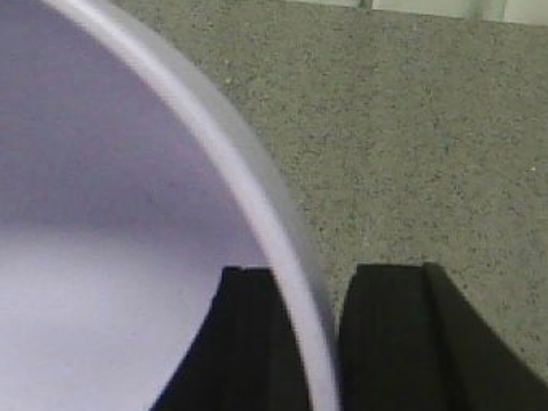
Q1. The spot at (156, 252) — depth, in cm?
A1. 14.9 centimetres

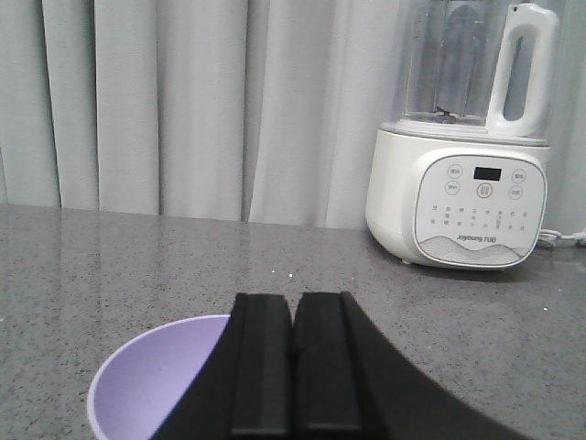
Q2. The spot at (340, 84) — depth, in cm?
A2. 70.1 centimetres

